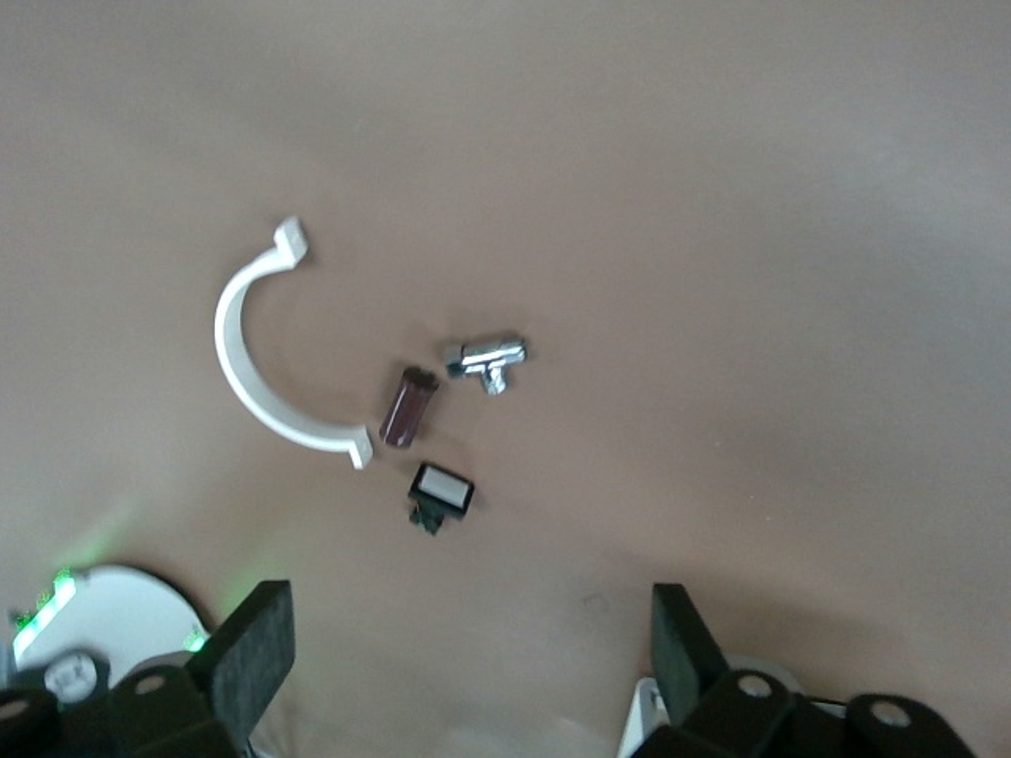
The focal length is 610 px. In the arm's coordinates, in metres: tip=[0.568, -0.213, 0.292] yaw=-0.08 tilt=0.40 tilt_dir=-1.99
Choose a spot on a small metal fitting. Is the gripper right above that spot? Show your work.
Small metal fitting: pixel (485, 359)
Spot straight below the gripper: (552, 283)
Error right in the picture ≈ -0.046 m
Error up in the picture ≈ -0.052 m
Picture right, in the arm's axes = (cos(yaw), sin(yaw)) = (cos(-0.08), sin(-0.08)) = (0.997, -0.080)
Picture up, in the arm's axes = (-sin(yaw), cos(yaw)) = (0.080, 0.997)
Move = error right * picture right + error up * picture up = -0.046 * (0.997, -0.080) + (-0.052) * (0.080, 0.997) = (-0.050, -0.048) m
Goal = tip + move = (0.568, -0.213) + (-0.050, -0.048) = (0.518, -0.261) m
Length of the move = sqrt((-0.050)^2 + (-0.048)^2) = 0.069 m
Lined up (within 0.02 m)? 0.069 >= 0.02, so no
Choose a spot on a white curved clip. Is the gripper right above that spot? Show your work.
White curved clip: pixel (335, 438)
Spot straight below the gripper: (552, 283)
Error right in the picture ≈ -0.175 m
Error up in the picture ≈ -0.131 m
Picture right, in the arm's axes = (cos(yaw), sin(yaw)) = (cos(-0.08), sin(-0.08)) = (0.997, -0.080)
Picture up, in the arm's axes = (-sin(yaw), cos(yaw)) = (0.080, 0.997)
Move = error right * picture right + error up * picture up = -0.175 * (0.997, -0.080) + (-0.131) * (0.080, 0.997) = (-0.185, -0.117) m
Goal = tip + move = (0.568, -0.213) + (-0.185, -0.117) = (0.383, -0.330) m
Length of the move = sqrt((-0.185)^2 + (-0.117)^2) = 0.219 m
Lined up (within 0.02 m)? 0.219 >= 0.02, so no
